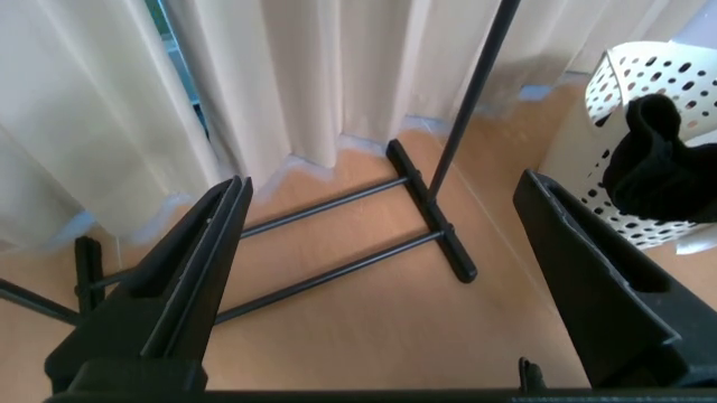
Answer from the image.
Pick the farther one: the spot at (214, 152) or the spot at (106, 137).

spot at (214, 152)

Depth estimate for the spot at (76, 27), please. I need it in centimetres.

50.0

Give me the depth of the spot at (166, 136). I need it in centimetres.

66.5

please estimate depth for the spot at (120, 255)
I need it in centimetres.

81.2

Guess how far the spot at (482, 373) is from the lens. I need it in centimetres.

72.0

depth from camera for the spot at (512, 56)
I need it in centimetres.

92.7

